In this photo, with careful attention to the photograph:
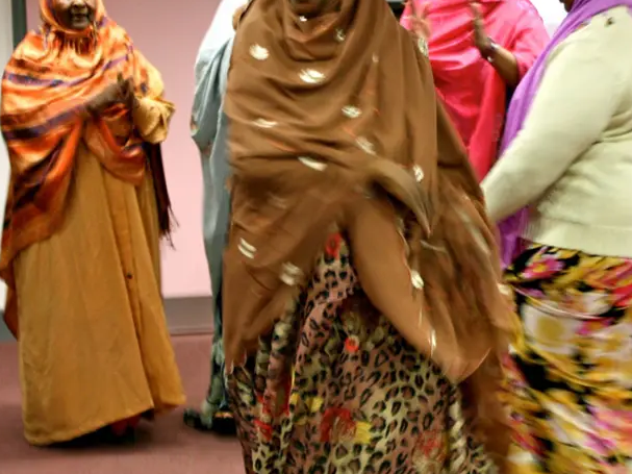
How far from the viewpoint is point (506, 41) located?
285 centimetres

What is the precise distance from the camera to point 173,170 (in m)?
5.21

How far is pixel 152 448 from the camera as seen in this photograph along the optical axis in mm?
3324

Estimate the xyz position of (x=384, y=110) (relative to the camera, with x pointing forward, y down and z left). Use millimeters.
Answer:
(1654, -199, -108)

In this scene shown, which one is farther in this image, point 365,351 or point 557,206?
point 557,206

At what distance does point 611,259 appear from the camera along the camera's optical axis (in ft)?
6.57

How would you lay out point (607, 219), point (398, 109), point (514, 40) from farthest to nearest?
point (514, 40) > point (607, 219) > point (398, 109)

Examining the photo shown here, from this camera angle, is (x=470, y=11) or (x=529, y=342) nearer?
(x=529, y=342)

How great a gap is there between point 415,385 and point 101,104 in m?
1.84

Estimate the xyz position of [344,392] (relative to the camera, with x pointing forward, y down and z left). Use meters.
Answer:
(1.67, 0.25, -0.05)

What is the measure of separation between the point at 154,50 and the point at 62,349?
226 cm

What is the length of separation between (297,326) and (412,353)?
7.6 inches

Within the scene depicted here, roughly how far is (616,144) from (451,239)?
47 cm

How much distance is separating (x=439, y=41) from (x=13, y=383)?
2404 millimetres

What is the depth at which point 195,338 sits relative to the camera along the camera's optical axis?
525 centimetres

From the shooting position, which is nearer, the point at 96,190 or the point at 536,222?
the point at 536,222

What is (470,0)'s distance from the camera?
2897mm

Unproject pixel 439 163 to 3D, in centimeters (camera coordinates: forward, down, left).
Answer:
(175, -12, -21)

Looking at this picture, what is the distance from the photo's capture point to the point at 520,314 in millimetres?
2066

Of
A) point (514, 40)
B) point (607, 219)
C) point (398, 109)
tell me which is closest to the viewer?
point (398, 109)

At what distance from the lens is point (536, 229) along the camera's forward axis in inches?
81.4

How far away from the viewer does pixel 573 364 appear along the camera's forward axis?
6.69 feet

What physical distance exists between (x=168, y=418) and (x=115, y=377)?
0.51 metres
